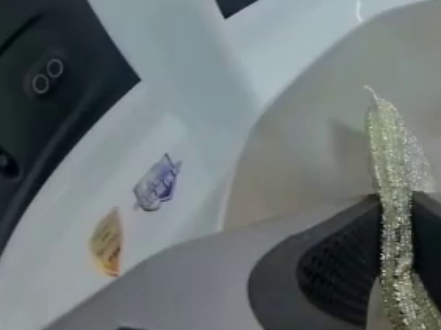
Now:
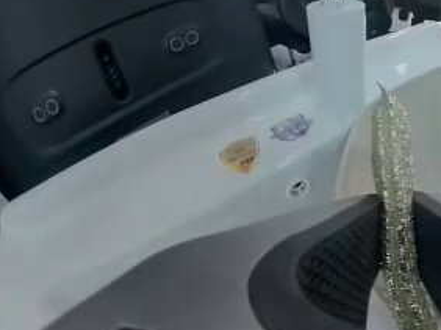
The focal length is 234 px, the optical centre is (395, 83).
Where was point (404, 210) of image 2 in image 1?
on the gripper
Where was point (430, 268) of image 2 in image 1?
on the gripper
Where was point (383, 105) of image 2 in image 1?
moved
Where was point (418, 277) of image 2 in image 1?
on the gripper
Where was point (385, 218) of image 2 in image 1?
on the gripper
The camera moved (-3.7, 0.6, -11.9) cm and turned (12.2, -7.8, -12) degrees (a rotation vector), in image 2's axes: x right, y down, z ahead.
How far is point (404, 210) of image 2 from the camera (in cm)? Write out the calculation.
In image 1: it moves with the camera, so can't triangulate
Estimated depth ~ 9.3 cm
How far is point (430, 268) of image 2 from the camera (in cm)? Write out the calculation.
In image 1: it moves with the camera, so can't triangulate
Estimated depth ~ 8.2 cm
